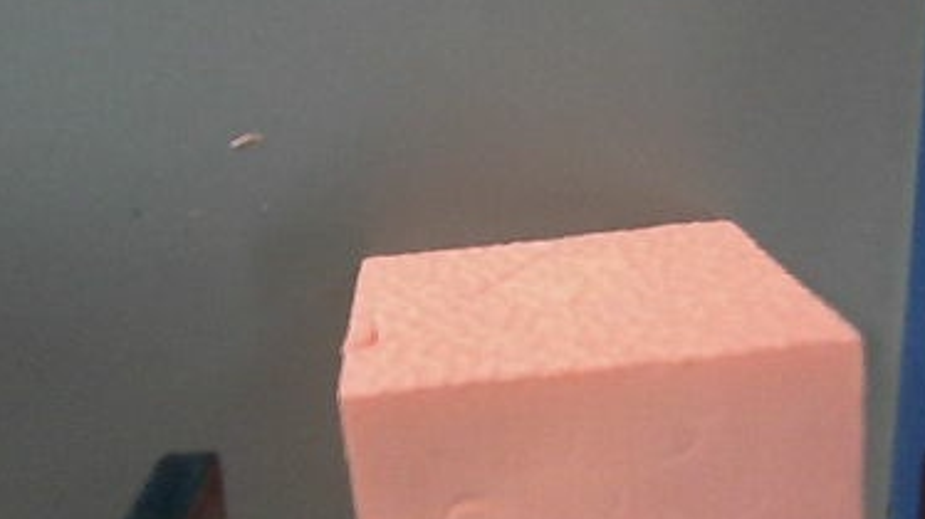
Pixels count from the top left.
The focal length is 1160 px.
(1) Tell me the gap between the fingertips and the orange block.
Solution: 0.035 m
